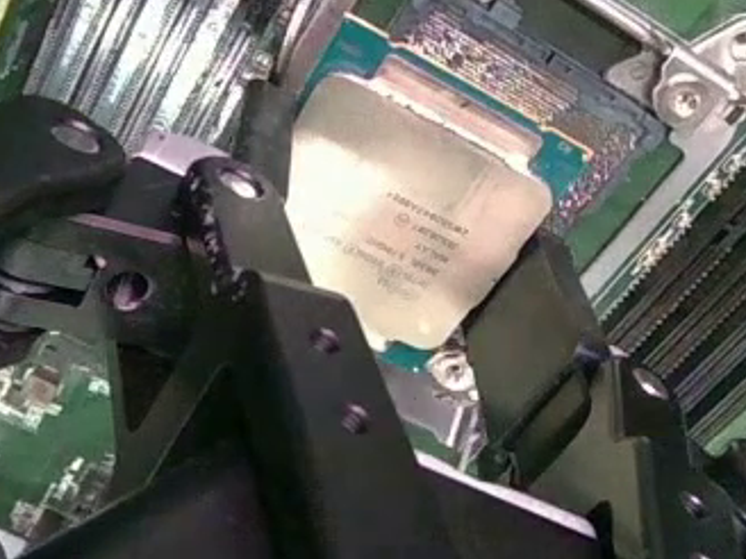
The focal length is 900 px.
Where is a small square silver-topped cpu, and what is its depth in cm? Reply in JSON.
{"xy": [410, 219], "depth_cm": 15.0}
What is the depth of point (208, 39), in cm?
15.8
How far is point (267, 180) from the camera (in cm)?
12.2
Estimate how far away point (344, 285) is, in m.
0.157
